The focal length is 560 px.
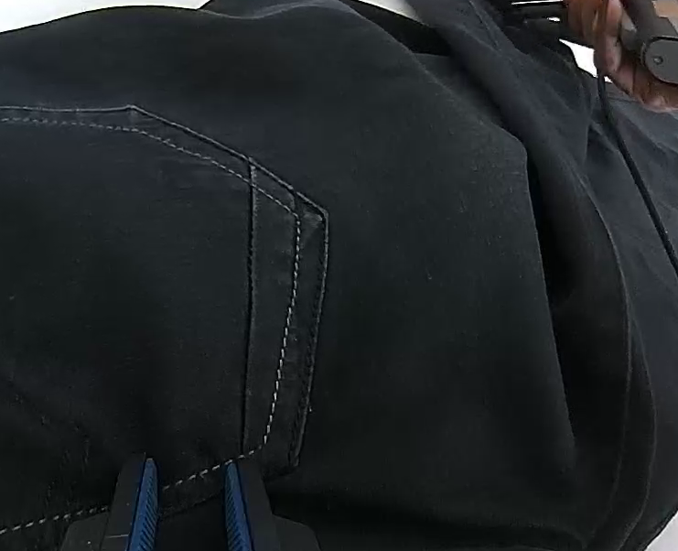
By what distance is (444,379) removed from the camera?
6.01 inches

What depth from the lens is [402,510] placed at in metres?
0.13

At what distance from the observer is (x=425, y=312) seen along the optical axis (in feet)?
0.52

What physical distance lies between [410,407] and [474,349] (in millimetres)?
27

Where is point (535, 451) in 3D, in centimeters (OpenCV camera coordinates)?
(6.0, 4.9, 15.4)

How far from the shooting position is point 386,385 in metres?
0.15

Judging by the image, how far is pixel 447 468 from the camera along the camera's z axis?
0.14 metres

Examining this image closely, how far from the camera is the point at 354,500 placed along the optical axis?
13.3cm

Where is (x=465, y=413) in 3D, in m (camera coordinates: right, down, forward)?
(0.036, 0.037, 0.151)

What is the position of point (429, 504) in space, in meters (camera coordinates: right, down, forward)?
(0.026, 0.057, 0.137)

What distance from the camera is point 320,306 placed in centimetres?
14.7

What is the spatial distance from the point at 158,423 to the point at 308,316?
47 mm

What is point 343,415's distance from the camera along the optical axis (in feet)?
0.46

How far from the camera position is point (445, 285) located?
161 mm
